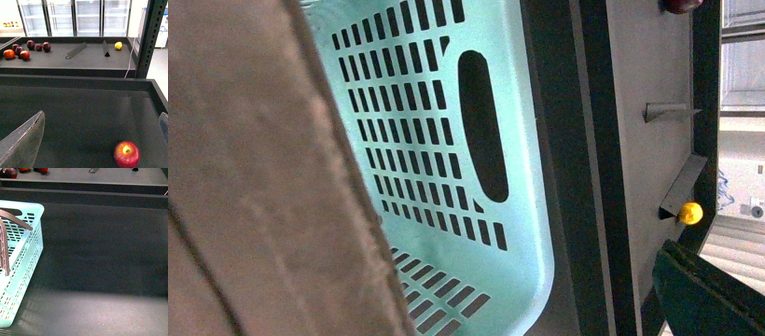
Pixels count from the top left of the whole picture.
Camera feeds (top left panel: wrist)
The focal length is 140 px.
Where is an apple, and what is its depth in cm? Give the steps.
Position in the image: (126, 154)
Edge pixels: (113, 154), (139, 154)
Apparent size = 139 - 113 = 26 px
Real size: about 7.8 cm
Depth = focal length * real size / apparent size = 140 * 7.8 / 26 = 42.0 cm
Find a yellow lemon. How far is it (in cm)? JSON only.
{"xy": [118, 45], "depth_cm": 132.2}
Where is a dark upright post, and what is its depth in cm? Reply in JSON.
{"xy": [149, 38], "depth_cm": 65.4}
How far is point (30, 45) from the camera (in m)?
1.365
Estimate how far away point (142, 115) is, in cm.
64.0
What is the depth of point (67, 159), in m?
0.471
